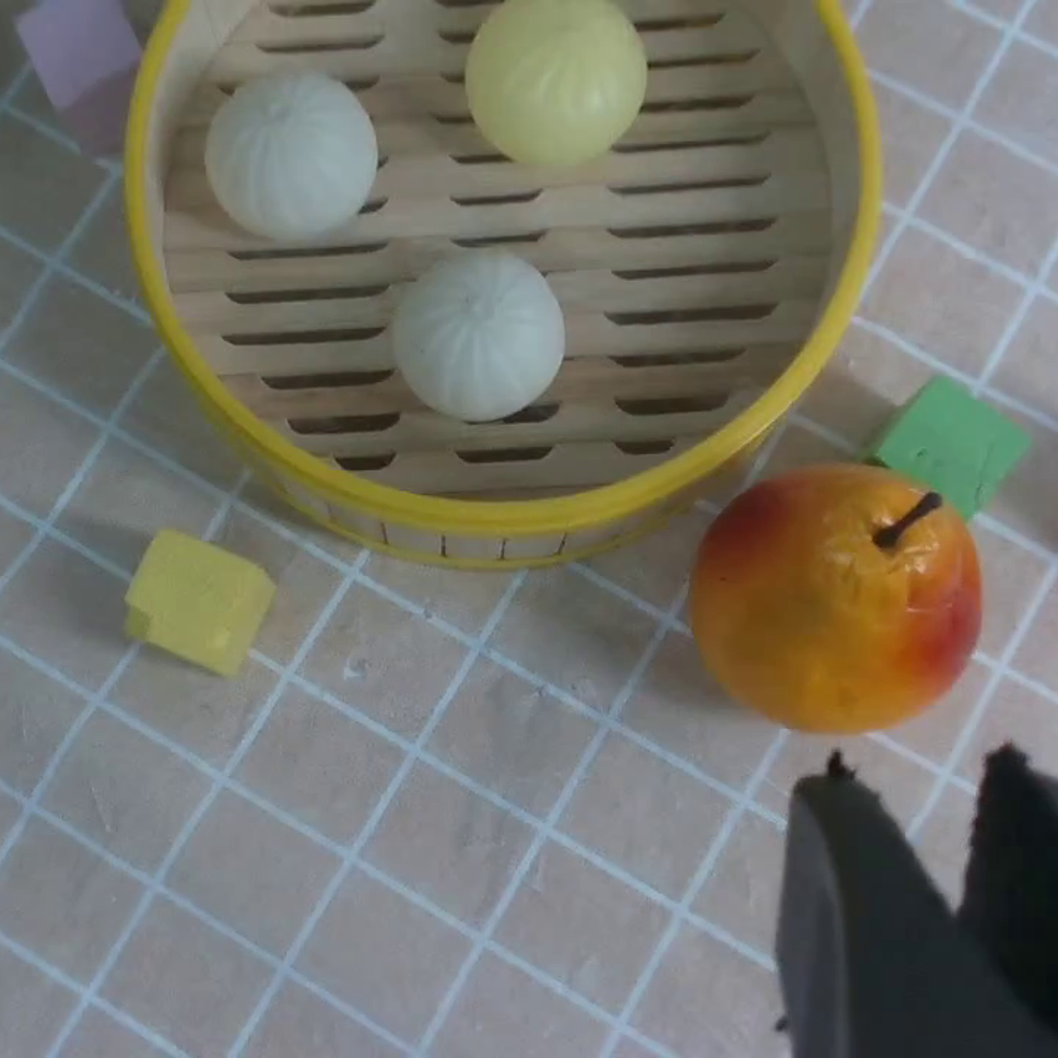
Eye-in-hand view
Operator: Is the yellow cube near (197, 589) too wide to fit in the gripper, which opens to 2 inches?
Robot: no
Operator: If the basket near (694, 240) were picked up and set down at the yellow cube near (197, 589), which way would it have moved across the image: left or right?
Robot: left
Operator: Picture-wise, does getting the yellow cube near (197, 589) to the basket near (694, 240) require moving it down or up?
Robot: up
